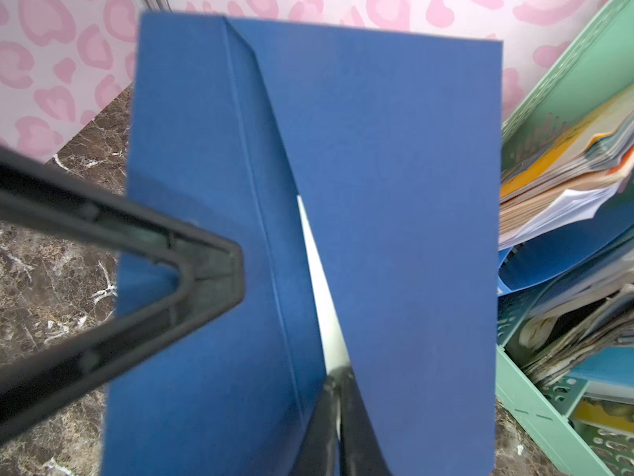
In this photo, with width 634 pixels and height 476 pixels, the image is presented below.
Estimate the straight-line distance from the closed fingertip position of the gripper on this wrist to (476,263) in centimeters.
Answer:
7.0

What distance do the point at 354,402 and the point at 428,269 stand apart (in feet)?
0.163

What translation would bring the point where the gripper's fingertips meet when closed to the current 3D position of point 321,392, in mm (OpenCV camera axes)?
(-6, -5, -10)

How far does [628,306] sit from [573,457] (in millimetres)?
201

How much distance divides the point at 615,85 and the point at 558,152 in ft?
0.484

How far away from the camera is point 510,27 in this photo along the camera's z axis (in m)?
0.308

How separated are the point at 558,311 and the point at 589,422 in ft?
0.553

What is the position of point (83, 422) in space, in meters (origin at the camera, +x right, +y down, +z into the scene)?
(-0.281, 0.209, 0.345)

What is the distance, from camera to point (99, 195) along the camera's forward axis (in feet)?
0.190

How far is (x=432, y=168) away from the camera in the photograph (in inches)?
3.68

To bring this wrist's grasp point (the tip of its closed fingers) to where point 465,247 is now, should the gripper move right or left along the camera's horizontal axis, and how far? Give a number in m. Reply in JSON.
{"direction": "right", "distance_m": 0.050}

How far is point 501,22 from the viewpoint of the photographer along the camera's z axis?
12.15 inches

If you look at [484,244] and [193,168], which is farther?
[484,244]

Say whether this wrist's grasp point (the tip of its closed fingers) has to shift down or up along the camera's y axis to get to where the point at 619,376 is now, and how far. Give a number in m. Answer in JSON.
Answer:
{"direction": "down", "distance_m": 0.048}

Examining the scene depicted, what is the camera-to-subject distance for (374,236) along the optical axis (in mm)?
91

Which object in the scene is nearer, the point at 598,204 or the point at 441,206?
the point at 441,206

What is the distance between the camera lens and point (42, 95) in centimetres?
47.6

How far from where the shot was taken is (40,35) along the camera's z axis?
0.445 meters

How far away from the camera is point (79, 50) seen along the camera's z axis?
1.610 feet

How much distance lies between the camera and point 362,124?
0.087 m

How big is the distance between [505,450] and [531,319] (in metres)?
0.164

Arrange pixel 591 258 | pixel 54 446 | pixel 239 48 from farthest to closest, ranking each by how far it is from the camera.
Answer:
1. pixel 54 446
2. pixel 591 258
3. pixel 239 48

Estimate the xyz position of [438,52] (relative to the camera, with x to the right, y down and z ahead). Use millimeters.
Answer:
(43, -61, 91)

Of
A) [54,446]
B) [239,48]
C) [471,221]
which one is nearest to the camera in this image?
[239,48]

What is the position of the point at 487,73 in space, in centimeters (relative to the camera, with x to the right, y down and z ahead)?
(6.5, -5.9, 9.7)

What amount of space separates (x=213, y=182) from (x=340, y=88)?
4.8cm
